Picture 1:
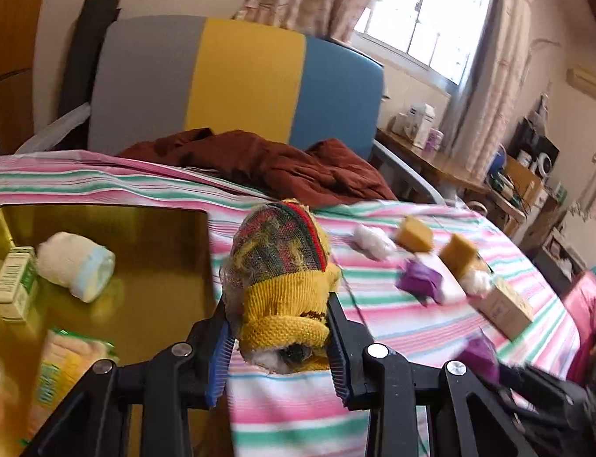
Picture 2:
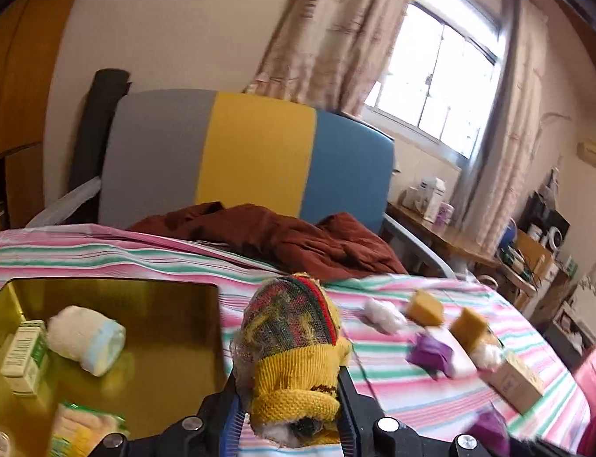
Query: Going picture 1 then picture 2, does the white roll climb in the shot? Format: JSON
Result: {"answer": "no"}
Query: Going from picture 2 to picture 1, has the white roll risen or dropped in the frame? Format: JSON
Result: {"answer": "risen"}
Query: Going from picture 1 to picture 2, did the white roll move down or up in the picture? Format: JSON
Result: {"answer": "down"}
